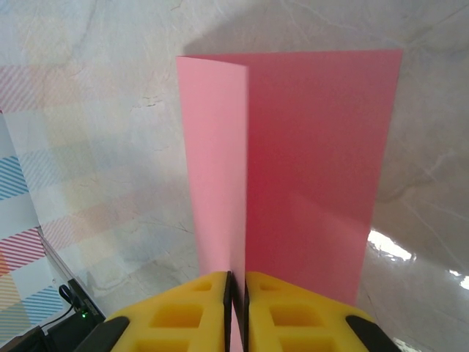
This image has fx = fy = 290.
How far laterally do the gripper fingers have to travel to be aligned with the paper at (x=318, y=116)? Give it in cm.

2.7cm right.

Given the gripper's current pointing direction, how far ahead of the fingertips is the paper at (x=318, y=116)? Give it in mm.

About 25mm.

